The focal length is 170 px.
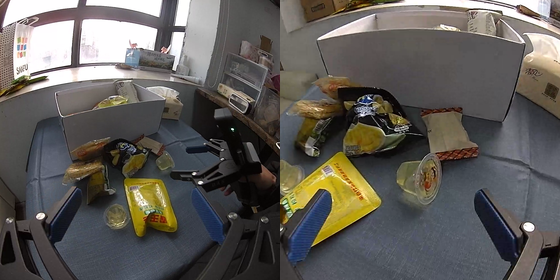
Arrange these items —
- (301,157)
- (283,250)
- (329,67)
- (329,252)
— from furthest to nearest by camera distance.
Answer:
(329,67), (301,157), (329,252), (283,250)

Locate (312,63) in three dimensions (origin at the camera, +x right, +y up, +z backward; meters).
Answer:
(-0.503, 0.373, -0.650)

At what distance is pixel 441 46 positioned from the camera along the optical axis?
0.580 ft

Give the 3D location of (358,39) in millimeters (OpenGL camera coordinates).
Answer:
(-78, 134, -190)

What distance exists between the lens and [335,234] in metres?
0.138

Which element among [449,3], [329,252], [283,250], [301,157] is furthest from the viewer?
[449,3]

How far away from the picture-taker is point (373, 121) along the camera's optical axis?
17.4cm

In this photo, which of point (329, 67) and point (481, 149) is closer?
point (481, 149)

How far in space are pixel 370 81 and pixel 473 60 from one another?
0.150 meters

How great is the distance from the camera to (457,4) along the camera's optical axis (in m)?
0.361

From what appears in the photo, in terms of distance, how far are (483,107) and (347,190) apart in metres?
0.199

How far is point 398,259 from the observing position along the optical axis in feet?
0.414

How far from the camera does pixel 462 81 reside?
0.204 m

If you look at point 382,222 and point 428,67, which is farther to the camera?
point 428,67

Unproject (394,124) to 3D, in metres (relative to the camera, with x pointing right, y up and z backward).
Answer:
(-0.027, 0.018, -0.186)

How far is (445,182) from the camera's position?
0.176 meters

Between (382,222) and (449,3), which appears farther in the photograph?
(449,3)

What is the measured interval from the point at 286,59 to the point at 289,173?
96.1 centimetres

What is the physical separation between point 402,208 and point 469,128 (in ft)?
0.443

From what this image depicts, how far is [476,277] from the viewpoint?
11.1 cm

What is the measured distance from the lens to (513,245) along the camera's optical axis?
0.197 ft

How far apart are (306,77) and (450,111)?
2.573 ft

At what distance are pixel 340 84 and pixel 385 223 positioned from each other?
6.79 inches
